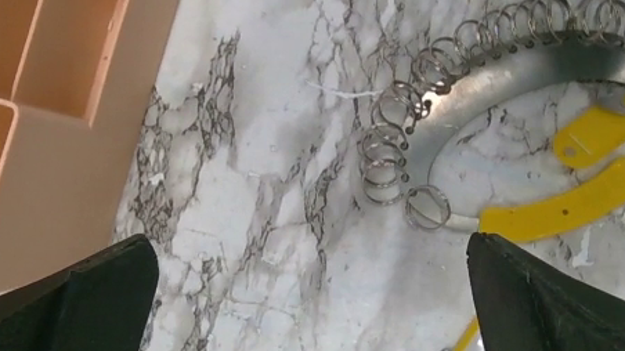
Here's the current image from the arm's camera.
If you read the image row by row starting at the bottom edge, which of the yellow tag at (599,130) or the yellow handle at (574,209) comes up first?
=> The yellow handle
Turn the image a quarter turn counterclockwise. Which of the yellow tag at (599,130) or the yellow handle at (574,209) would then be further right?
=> The yellow handle
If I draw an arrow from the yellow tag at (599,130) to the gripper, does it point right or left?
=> Left
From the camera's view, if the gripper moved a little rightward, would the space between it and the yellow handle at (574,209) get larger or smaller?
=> Smaller
